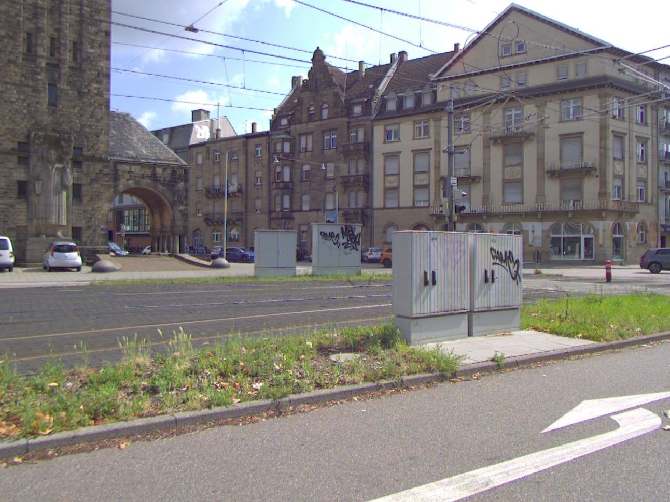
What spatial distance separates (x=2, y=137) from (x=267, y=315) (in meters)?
29.2

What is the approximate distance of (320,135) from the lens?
2433 inches

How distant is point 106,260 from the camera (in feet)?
89.7

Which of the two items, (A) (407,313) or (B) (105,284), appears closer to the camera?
(A) (407,313)

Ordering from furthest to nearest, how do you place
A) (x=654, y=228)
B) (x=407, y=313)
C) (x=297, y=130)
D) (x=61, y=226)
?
1. (x=297, y=130)
2. (x=654, y=228)
3. (x=61, y=226)
4. (x=407, y=313)

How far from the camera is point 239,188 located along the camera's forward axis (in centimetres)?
6792

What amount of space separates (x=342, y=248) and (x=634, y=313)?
1288 cm

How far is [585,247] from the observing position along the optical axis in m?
50.3

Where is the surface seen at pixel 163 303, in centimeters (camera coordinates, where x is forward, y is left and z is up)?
(1025, 350, -103)

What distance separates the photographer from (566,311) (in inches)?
349

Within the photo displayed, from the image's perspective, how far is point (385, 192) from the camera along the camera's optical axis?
57.6 m

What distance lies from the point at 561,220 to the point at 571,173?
4.22 meters

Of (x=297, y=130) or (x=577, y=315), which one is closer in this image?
(x=577, y=315)

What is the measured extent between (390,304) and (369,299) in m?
4.81

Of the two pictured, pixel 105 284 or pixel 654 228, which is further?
pixel 654 228

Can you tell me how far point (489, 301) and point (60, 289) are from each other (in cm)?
1099

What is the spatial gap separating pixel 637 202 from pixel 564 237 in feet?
22.7

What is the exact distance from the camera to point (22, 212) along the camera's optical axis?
3030 centimetres

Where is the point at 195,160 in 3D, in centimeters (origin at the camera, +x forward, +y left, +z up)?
(7290, 2043, 1267)

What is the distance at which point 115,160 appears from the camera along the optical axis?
109 feet

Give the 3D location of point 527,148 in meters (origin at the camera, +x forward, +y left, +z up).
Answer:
(49.69, -18.25, 9.45)

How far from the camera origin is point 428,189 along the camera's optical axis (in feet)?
180

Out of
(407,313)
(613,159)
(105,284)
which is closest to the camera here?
(407,313)
